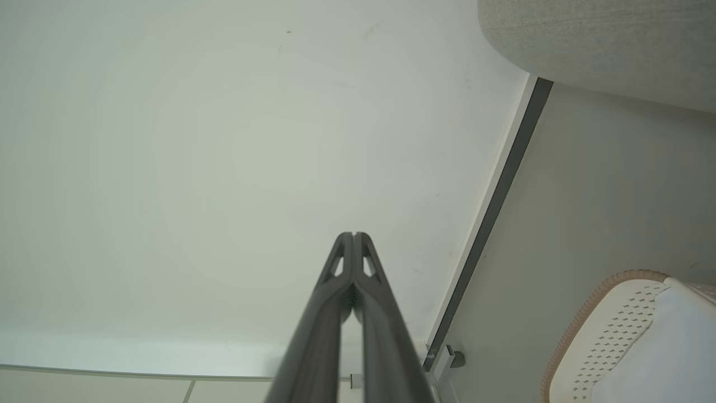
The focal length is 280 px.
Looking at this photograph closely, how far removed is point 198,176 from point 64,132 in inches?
12.11

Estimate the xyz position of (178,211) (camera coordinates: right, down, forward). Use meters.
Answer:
(-0.482, -0.029, 0.729)

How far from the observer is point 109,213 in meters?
0.715

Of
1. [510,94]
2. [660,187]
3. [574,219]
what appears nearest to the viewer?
[660,187]

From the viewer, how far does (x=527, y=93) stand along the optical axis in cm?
61.1

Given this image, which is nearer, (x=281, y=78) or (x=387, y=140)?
(x=281, y=78)

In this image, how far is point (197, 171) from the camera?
674 millimetres

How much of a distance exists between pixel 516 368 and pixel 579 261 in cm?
33.7

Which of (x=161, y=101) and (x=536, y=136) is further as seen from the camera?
(x=536, y=136)

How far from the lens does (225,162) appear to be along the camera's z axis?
2.189 ft

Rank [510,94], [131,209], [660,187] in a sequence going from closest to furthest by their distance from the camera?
[660,187] → [510,94] → [131,209]

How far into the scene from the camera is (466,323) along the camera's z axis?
0.946m

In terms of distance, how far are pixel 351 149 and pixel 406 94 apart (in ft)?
0.573

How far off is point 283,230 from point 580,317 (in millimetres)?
674

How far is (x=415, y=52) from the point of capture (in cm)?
56.4

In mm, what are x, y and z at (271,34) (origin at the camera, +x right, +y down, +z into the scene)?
(-170, -371, 531)

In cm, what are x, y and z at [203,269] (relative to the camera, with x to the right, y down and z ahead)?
(-47.4, 14.4, 83.9)

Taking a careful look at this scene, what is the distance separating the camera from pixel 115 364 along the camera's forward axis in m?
1.067

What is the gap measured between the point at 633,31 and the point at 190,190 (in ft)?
2.662

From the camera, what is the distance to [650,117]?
16.08 inches

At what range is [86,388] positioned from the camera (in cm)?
94.0

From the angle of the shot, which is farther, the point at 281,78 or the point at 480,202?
the point at 480,202

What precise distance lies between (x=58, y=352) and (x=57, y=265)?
0.531 metres
